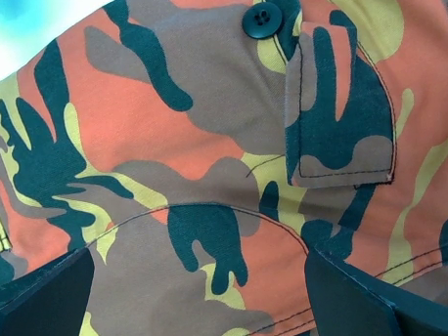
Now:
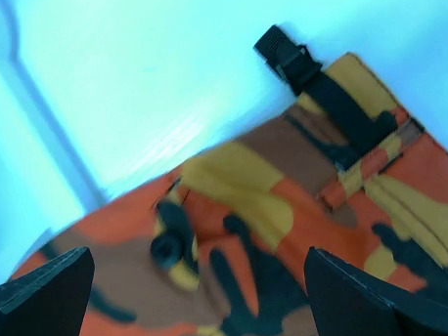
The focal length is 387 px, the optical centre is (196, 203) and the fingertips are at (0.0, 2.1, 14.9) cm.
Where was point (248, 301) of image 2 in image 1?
[338, 97]
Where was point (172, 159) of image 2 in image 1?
out of view
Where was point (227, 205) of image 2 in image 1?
[336, 5]
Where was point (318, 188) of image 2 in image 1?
out of view
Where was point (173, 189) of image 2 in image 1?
out of view
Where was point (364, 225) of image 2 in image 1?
out of view
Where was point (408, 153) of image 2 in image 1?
out of view
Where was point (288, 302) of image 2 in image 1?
[369, 125]
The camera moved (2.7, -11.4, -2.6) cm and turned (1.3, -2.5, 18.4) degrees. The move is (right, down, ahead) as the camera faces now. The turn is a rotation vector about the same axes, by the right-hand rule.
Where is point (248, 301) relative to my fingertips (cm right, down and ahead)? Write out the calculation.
Match in image 1: (338, 97)
Lens distortion: small
With the camera's turn undone = (338, 97) rotated by (-1.3, 2.5, -18.4) degrees = (316, 62)
Shift in y = 62 - 301 = -239 px
Pixels from centre = 62 - 203 = -141 px
Depth = (focal length × move down - pixels from centre × move ahead) / shift = (387 × (-11.4) - (-141) × (-2.6)) / (-239) = (-4411.8 - 366.6) / (-239) = -4778.4 / (-239) = 20.0 cm
Right of the camera = (x - centre x) × depth / focal length = (248 - 196) × 20.0 / 387 = 2.7 cm
Down from the camera = (y - centre y) × depth / focal length = (301 - 203) × 20.0 / 387 = 5.1 cm
Offset = (right, down, depth) - fingertips = (2.7, 5.1, 20.0) - (0.0, 2.1, 14.9) = (2.7, 3.0, 5.1) cm
Is that point where the fingertips would close? no
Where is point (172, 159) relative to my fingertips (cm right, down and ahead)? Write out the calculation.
Match in image 1: out of view, so can't triangulate
Depth by eye ≈ 22.9 cm
Right of the camera = (x - centre x) × depth / focal length = (172 - 196) × 22.9 / 387 = -1.4 cm
Down from the camera = (y - centre y) × depth / focal length = (159 - 203) × 22.9 / 387 = -2.6 cm
Offset = (right, down, depth) - fingertips = (-1.4, -2.6, 22.9) - (0.0, 2.1, 14.9) = (-1.4, -4.7, 8.0) cm
Is that point where the fingertips would close? no
